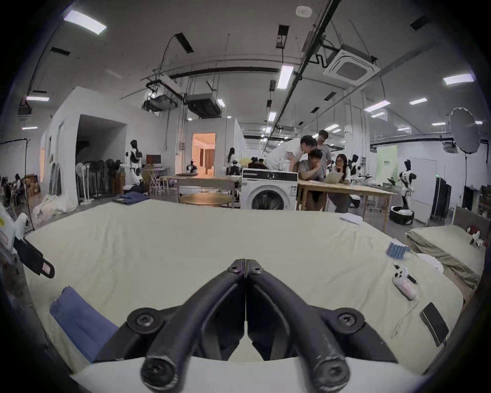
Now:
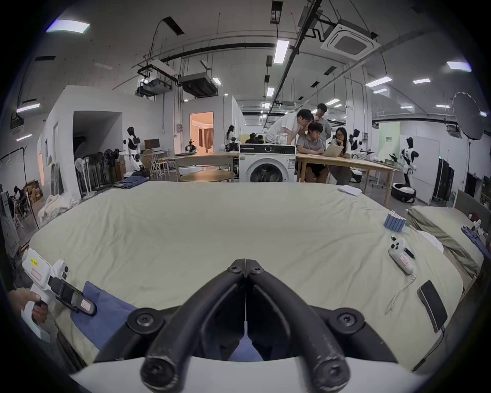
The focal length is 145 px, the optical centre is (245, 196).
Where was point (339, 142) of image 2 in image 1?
[339, 168]
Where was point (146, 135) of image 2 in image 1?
[148, 150]
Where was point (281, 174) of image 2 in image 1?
[282, 201]
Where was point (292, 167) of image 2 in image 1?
[294, 194]
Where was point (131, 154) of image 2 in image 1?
[131, 168]
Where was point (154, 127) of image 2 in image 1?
[156, 142]
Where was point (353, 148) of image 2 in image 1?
[352, 173]
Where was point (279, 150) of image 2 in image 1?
[281, 177]
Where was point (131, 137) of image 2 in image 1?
[134, 150]
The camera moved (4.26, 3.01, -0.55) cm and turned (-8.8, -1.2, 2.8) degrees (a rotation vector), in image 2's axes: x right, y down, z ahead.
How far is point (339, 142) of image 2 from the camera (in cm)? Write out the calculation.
In image 1: (339, 168)
Lens distortion: too large to triangulate
Depth ~ 192.9 cm
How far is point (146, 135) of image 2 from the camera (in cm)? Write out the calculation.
In image 1: (148, 150)
Lens distortion: too large to triangulate
Depth ~ 446.5 cm
